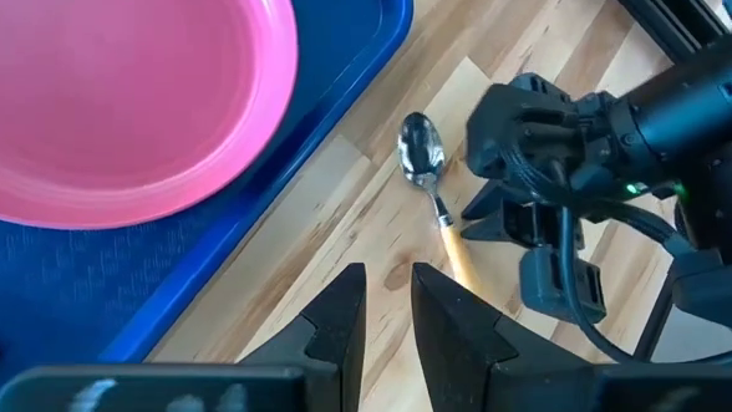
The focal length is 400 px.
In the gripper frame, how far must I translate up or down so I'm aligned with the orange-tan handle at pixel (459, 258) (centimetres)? Move the gripper 9.8 cm down.
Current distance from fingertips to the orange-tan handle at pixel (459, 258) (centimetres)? About 24.6 cm straight-line.
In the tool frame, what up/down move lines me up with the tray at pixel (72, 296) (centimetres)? Move the gripper 8.1 cm down.
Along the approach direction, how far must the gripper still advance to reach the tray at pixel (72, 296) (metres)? 0.123 m from the fingertips.
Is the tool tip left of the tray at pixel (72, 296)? nope
